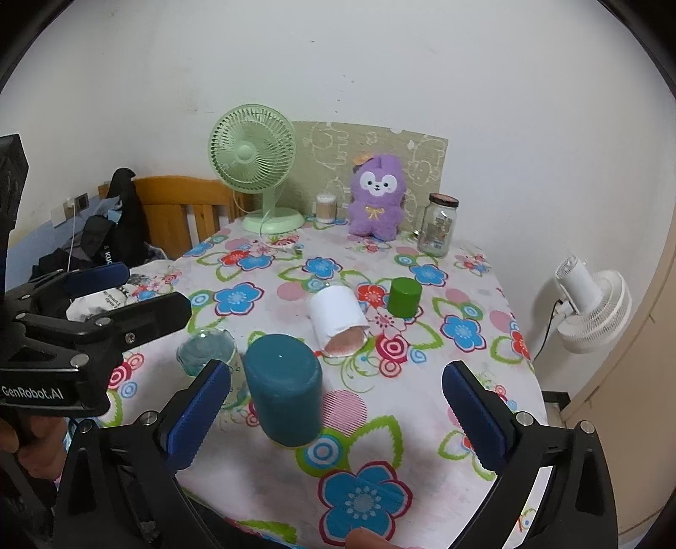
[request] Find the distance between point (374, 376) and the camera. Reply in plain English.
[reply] I'd say 30 cm.
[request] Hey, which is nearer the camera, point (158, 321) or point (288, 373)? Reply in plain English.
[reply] Point (158, 321), it seems.
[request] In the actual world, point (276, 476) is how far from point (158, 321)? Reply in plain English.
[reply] That's roughly 19 cm.
